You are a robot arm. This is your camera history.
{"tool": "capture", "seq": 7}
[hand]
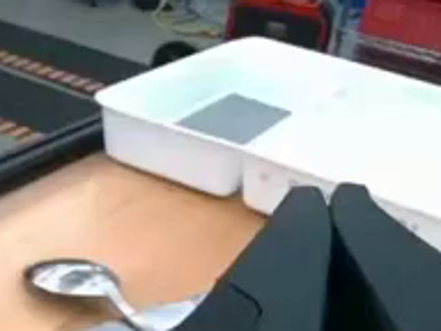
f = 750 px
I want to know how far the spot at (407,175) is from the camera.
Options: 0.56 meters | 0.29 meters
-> 0.56 meters
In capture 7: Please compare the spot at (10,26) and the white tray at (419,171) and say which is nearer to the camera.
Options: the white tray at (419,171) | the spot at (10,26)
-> the white tray at (419,171)
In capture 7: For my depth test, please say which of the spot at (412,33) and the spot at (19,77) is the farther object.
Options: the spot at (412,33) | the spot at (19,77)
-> the spot at (19,77)
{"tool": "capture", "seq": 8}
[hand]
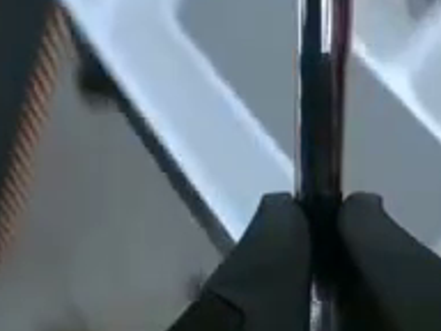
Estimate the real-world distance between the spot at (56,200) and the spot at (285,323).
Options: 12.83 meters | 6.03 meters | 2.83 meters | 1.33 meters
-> 2.83 meters
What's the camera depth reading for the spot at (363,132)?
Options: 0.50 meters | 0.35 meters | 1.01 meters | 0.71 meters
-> 0.35 meters
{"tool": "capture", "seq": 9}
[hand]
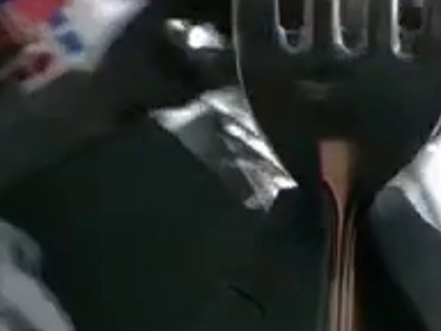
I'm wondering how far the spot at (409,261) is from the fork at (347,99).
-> 0.03 meters.
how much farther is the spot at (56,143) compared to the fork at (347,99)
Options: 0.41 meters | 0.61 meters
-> 0.41 meters
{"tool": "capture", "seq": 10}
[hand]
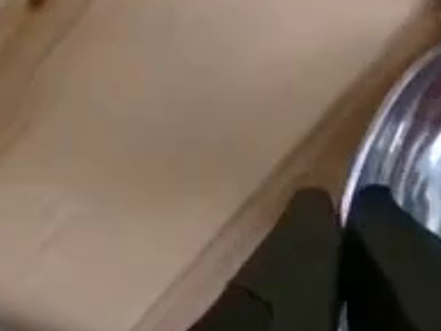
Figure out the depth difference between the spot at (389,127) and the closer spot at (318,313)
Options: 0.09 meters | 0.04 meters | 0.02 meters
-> 0.04 meters
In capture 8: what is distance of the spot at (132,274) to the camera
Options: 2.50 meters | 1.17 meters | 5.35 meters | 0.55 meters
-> 2.50 meters
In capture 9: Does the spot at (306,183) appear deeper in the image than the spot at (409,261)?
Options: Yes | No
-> Yes
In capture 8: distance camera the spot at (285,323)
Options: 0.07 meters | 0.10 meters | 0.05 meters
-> 0.07 meters
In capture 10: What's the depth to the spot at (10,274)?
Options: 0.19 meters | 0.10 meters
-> 0.10 meters
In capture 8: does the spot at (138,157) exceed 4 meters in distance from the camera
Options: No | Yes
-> No
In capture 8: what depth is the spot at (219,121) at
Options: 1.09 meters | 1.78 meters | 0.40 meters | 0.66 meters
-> 0.40 meters
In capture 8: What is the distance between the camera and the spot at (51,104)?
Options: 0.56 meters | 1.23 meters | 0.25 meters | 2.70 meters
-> 2.70 meters
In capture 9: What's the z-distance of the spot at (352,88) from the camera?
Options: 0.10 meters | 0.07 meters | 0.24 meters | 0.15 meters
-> 0.10 meters
